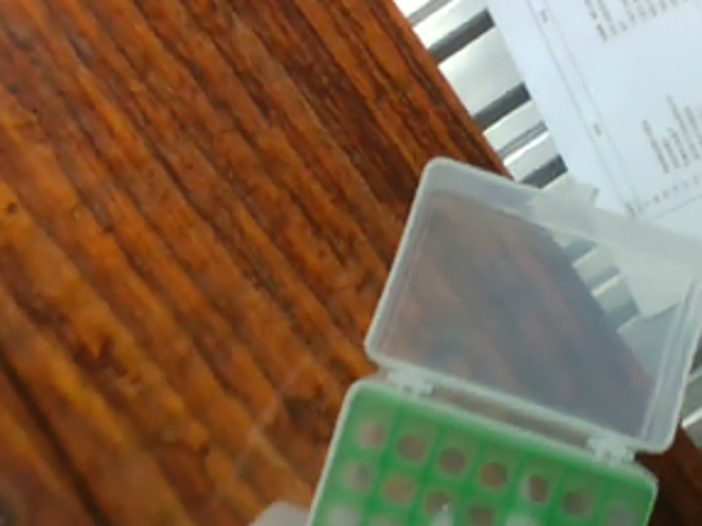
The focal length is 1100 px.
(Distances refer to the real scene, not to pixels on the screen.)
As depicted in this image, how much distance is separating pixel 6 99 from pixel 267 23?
14.0cm

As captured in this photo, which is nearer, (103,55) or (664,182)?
(664,182)

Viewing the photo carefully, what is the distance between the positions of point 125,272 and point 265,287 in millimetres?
72

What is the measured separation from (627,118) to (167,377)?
0.267 meters

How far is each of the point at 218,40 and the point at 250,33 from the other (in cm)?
1.7

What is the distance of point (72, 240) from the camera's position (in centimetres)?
58.0

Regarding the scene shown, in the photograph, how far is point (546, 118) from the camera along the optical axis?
0.550 meters

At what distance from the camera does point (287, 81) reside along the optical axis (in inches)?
22.31

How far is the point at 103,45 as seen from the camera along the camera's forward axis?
579 millimetres

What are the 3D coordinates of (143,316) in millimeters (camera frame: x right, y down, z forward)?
(-106, 28, 575)

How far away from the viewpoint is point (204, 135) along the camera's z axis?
1.876 feet

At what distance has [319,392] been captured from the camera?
563 millimetres

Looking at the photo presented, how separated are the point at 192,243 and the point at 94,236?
0.166 feet

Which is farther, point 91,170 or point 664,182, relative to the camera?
point 91,170

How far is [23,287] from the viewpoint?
583 millimetres

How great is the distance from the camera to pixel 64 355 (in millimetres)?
579

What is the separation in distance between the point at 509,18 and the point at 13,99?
25.6cm

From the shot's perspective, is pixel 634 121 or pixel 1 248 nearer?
pixel 634 121

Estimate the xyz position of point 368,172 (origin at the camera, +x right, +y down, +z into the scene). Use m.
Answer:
(0.009, -0.046, 0.561)

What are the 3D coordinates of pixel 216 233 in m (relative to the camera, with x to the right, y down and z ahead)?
(-0.068, -0.015, 0.570)

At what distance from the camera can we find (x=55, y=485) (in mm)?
580
